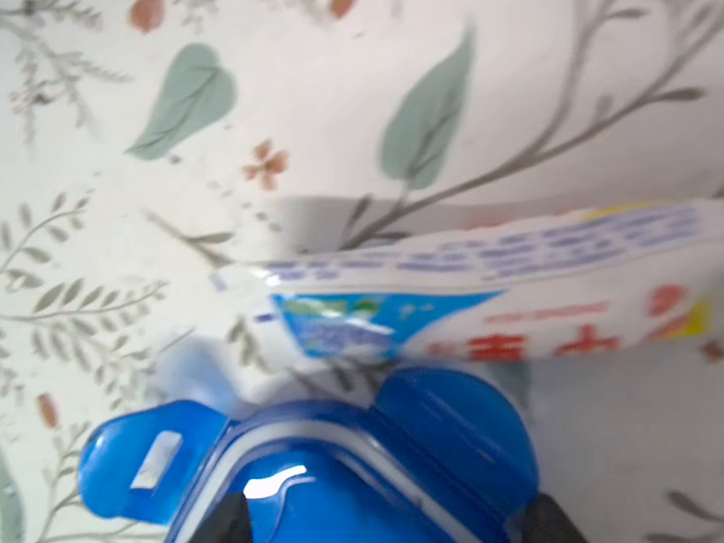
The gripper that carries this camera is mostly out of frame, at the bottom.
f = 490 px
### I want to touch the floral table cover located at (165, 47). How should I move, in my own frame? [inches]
Using the gripper's own axes, the move from the fingertips to the floral table cover located at (165, 47) is 2.2 inches to the left, 2.9 inches up and 2.6 inches forward.

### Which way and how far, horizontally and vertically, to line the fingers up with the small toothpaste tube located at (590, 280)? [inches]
The in-plane displacement between the gripper axis and the small toothpaste tube located at (590, 280) amounts to 1.3 inches to the right and 1.9 inches up.

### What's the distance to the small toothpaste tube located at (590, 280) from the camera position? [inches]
The small toothpaste tube located at (590, 280) has a depth from the camera of 3.2 inches.

